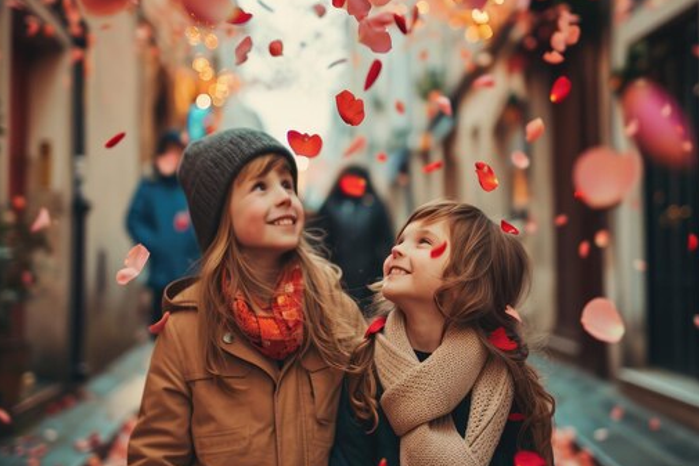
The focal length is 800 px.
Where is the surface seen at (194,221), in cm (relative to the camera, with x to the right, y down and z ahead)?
(-44, -3, 231)

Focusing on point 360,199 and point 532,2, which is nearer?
point 360,199

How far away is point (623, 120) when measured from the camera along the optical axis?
6.84 m

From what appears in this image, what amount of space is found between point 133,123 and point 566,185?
583 centimetres

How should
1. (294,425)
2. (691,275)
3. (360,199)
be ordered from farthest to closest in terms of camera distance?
(691,275) → (360,199) → (294,425)

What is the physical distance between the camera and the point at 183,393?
2.06 m

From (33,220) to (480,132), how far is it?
313 inches

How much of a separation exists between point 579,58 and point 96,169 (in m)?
5.16

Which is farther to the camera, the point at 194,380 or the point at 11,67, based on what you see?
the point at 11,67

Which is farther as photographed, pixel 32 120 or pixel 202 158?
pixel 32 120

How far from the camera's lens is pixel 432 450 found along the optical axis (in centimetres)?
185

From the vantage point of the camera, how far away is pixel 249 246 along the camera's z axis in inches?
87.5

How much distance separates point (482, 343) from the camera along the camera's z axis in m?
2.01

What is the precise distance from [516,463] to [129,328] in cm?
924

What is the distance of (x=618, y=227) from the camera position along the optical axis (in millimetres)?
7025

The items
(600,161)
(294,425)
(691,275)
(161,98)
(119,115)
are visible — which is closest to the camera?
(294,425)

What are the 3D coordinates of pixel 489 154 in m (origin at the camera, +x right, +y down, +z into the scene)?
(2.08, -1.17, 11.88)

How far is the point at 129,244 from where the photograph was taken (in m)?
10.8

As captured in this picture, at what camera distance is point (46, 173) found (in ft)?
23.5

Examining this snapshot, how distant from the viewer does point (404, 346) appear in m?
2.00

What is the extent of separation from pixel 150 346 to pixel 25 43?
5684 mm

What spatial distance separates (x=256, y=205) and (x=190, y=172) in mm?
250

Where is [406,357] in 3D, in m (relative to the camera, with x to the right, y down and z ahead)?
(0.14, 0.30, 1.95)
